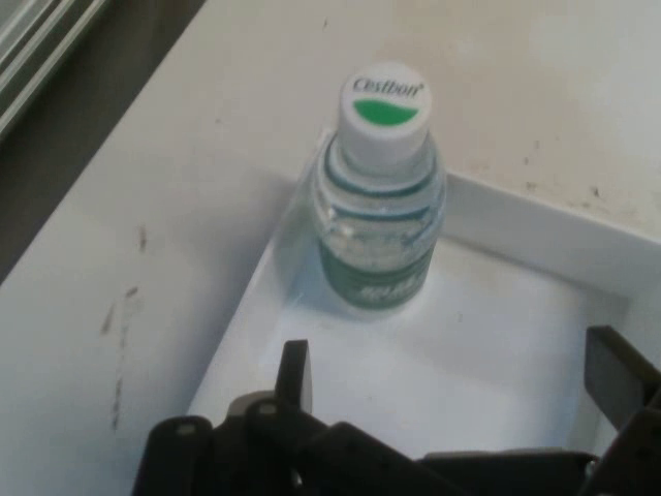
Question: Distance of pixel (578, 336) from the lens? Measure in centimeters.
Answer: 36.6

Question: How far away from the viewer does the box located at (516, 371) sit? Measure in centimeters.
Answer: 35.9

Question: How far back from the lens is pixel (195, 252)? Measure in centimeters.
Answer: 39.6

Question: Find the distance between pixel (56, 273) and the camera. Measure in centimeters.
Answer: 39.3

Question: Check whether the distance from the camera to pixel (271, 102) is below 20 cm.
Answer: No.

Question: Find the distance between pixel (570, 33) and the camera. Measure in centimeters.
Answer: 44.8

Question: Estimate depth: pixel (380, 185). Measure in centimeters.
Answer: 23.2

